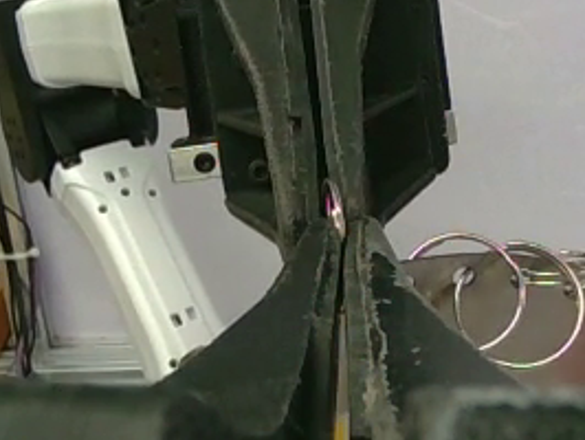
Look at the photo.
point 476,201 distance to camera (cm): 79.3
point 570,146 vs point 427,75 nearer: point 427,75
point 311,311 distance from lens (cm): 10.2
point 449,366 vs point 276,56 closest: point 449,366
